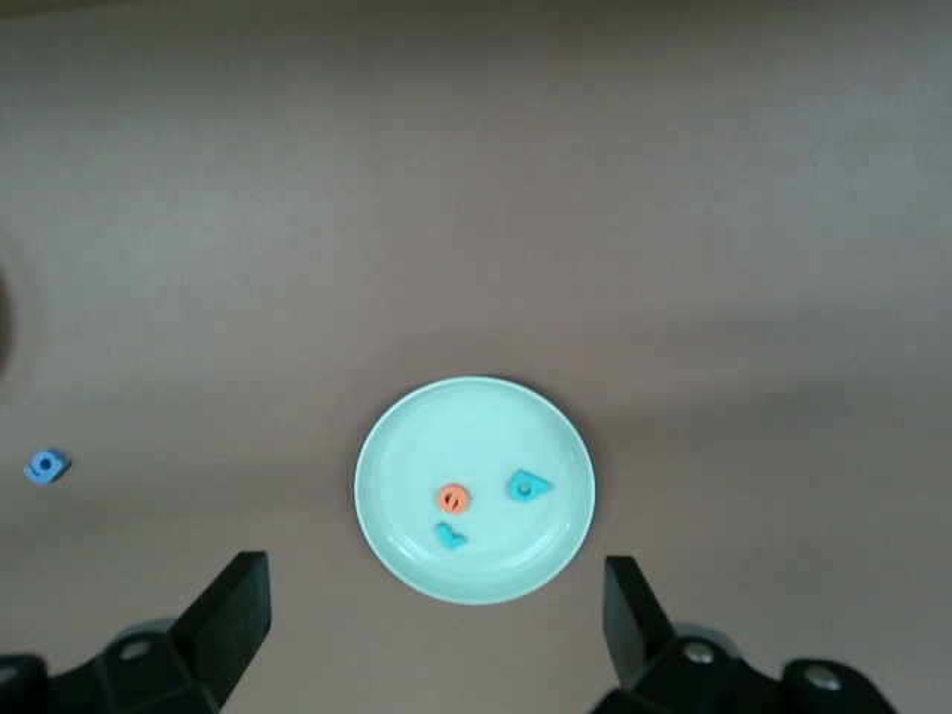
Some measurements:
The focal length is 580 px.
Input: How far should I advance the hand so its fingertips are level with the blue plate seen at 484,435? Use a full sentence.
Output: Looking down the gripper's axis, the fingertips are behind the blue plate seen at 484,435 by 0.318 meters.
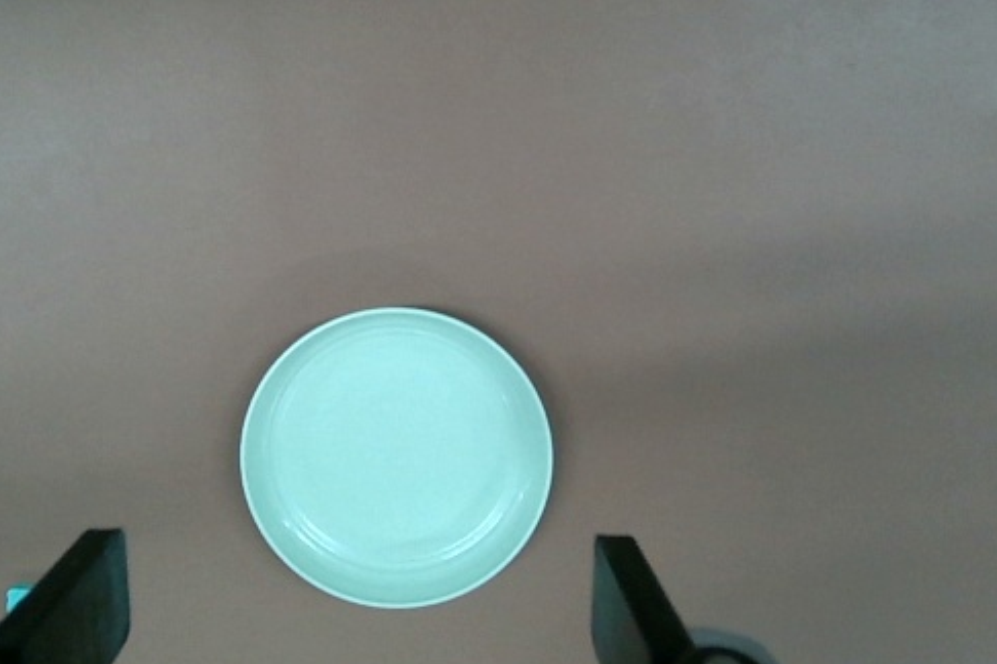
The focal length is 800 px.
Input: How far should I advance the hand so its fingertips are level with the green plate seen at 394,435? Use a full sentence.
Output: Looking down the gripper's axis, the fingertips are behind the green plate seen at 394,435 by 0.350 meters.
